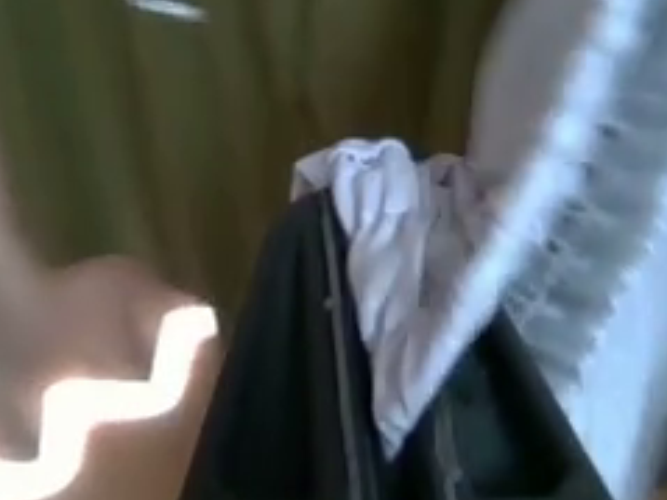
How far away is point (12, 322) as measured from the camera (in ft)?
3.21

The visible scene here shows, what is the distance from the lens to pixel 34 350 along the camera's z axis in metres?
1.04

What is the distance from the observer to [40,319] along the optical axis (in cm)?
102.1

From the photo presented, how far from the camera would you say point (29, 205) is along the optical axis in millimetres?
881

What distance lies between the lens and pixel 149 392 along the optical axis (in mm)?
1198

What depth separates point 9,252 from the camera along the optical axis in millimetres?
918
